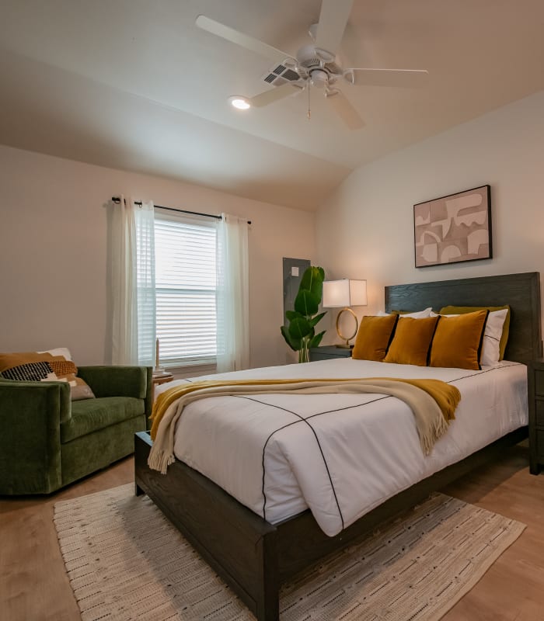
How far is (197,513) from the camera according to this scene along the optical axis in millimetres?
1510

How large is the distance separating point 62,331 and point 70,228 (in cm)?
92

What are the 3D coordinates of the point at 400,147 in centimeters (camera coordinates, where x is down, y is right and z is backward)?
(-173, 137, -388)

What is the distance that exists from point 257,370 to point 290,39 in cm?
221

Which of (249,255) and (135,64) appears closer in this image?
(135,64)

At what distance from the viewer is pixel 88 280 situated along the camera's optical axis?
11.0 ft

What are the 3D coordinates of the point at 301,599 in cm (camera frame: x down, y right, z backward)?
(107, 11, -135)

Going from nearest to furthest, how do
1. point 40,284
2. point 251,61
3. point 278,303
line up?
point 251,61 < point 40,284 < point 278,303

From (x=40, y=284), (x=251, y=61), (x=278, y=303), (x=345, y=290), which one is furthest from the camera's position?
(x=278, y=303)

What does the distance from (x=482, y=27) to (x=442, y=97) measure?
2.39 feet

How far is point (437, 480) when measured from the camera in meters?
1.82

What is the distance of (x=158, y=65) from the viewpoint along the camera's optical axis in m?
2.56

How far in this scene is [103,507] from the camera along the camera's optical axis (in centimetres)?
206

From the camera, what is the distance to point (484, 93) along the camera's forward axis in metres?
2.94

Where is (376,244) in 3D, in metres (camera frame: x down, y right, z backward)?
(-0.76, 1.20, -4.20)

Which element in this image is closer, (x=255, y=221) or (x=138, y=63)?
(x=138, y=63)

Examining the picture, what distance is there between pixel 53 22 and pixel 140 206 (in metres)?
1.56

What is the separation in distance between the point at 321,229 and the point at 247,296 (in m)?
1.53

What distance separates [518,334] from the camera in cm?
291

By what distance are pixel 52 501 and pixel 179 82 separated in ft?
9.70

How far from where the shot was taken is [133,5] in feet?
6.90

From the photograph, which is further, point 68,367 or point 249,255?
point 249,255

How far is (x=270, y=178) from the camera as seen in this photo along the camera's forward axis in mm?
4230
